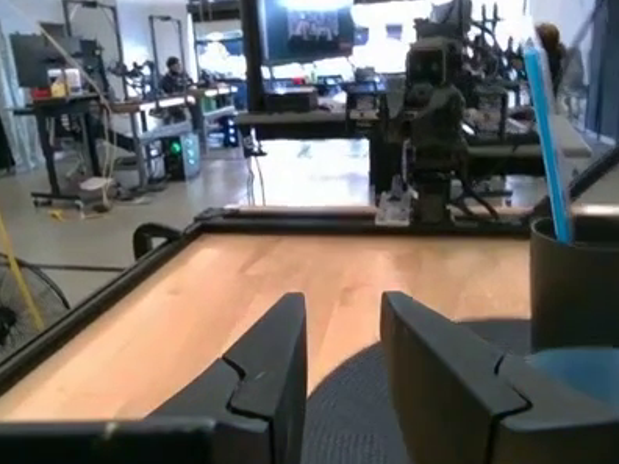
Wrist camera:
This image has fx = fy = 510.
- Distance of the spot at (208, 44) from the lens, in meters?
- It's roughly 5.468 m from the lens.
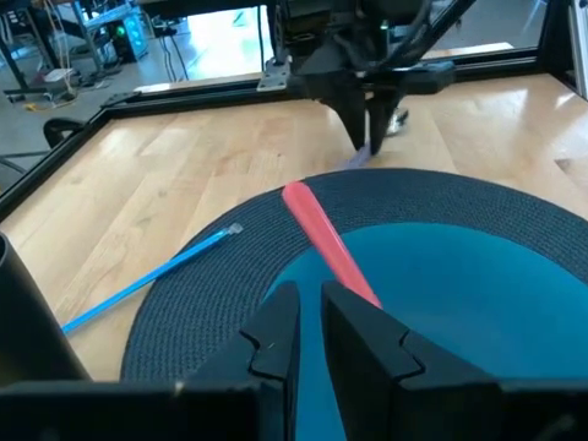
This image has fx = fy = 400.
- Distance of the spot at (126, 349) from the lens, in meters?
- It's roughly 0.283 m from the lens.
